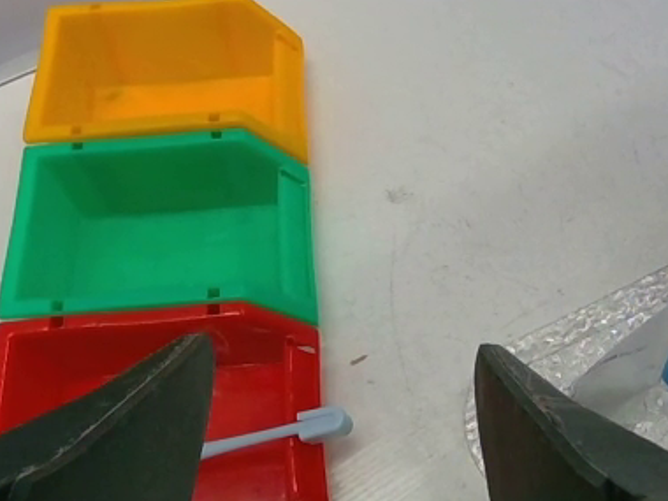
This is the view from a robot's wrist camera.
Find the distance between the spot at (486, 118) and the camera. Answer: The spot at (486, 118) sits about 54.2 centimeters away.
What's the 3D distance the spot at (486, 118) to the spot at (312, 341)? Answer: Around 23.9 centimeters.
which is deeper the spot at (280, 498) or the spot at (37, 431) Answer: It would be the spot at (280, 498).
